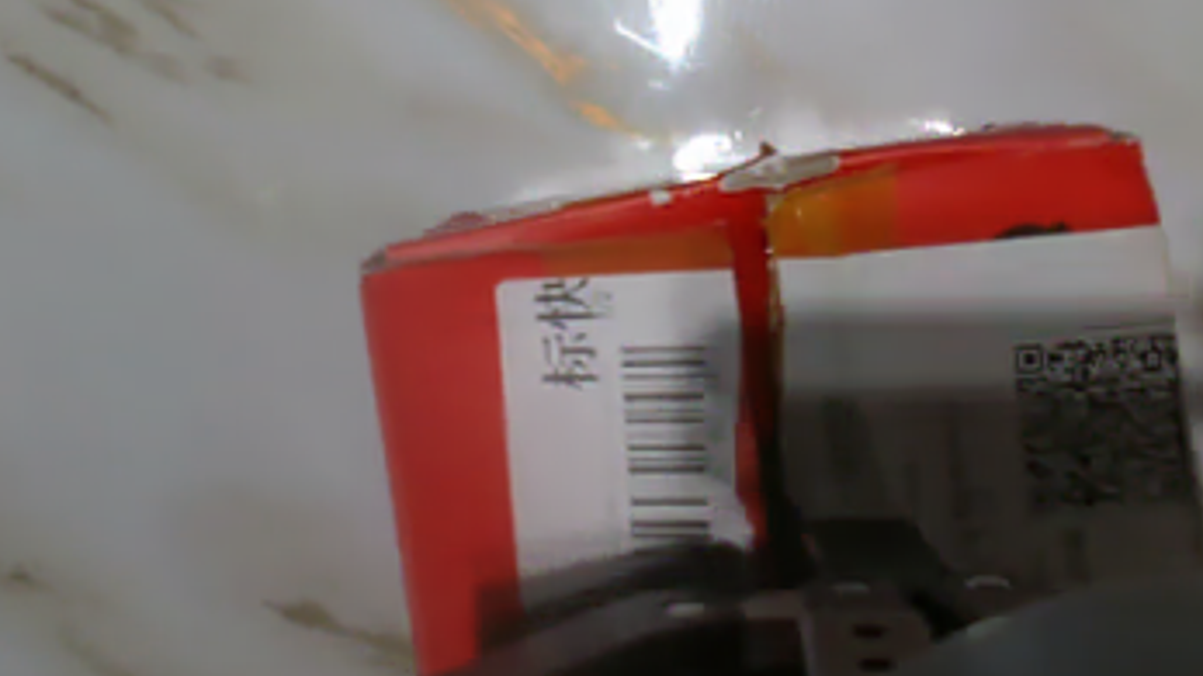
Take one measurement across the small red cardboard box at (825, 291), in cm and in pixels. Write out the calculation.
Real span ≈ 12.5 cm
Endpoints: (391, 468), (1142, 163)
Apparent span = sqrt((1142 - 391)^2 + (468 - 163)^2) = 811 px
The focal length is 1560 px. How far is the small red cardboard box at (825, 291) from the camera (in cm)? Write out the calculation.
Depth = focal length * real span / apparent span = 1560 * 12.5 / 811 = 24.0 cm
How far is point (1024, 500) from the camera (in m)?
0.235
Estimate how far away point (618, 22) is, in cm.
38.1
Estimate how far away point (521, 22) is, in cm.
38.2
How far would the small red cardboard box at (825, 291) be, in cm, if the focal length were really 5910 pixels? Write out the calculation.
Depth = focal length * real span / apparent span = 5910 * 12.5 / 811 = 91.1 cm
